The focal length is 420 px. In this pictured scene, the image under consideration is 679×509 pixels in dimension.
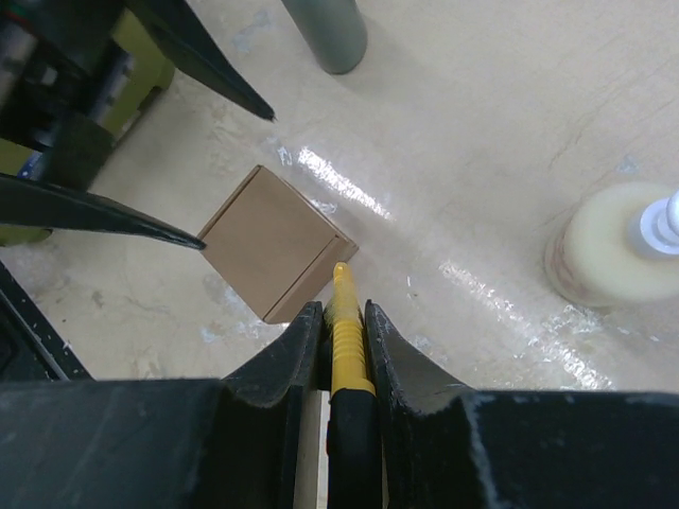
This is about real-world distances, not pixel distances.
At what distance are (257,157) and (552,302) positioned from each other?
33.4cm

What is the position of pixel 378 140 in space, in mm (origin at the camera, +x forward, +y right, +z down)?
(427, 31, -123)

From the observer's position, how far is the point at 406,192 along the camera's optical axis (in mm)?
412

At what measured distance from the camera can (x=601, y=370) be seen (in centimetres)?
34.5

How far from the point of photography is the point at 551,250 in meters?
0.33

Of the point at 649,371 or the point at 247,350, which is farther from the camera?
the point at 247,350

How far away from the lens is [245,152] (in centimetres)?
46.9

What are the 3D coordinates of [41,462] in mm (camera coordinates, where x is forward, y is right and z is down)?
(31, -23, 15)

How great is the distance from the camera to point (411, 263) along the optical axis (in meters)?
0.40

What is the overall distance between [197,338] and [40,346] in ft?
0.76

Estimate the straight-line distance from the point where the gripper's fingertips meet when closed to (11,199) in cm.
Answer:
14.5

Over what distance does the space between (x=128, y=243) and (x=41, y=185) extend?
0.34 metres

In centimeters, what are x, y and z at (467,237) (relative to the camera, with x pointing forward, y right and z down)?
(39.0, 11.2, -2.2)

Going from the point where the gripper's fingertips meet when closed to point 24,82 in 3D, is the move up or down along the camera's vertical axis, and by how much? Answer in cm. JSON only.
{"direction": "up", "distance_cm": 9.5}

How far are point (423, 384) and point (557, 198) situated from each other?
0.35 meters

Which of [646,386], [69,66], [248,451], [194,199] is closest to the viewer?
[248,451]

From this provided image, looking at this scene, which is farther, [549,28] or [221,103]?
[221,103]

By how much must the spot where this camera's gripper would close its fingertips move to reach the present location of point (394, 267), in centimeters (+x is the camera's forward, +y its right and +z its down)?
(25.6, 4.6, -1.1)

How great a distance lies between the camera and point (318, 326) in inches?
4.68

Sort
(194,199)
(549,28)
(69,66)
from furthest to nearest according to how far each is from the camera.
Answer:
(194,199) → (549,28) → (69,66)

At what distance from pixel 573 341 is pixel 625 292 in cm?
11.9

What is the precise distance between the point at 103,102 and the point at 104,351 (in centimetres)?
36.5

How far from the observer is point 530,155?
1.256ft

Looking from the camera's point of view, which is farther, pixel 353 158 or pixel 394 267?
pixel 353 158

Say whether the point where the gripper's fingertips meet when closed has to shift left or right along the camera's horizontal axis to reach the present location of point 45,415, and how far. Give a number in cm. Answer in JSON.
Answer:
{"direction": "left", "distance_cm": 2.3}

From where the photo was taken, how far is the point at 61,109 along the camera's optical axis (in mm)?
203

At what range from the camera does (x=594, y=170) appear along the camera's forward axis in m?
0.37
